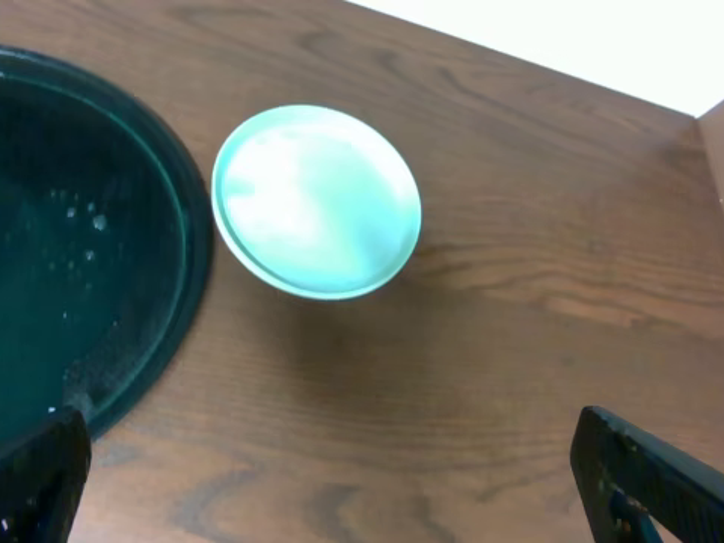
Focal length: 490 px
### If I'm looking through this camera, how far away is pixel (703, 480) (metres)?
0.070 m.

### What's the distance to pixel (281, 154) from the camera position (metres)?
0.432 m.

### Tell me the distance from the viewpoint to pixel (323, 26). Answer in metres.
0.534 m.

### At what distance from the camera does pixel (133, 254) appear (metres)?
0.367 m.

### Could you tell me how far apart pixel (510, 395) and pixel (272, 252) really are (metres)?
0.239 m.

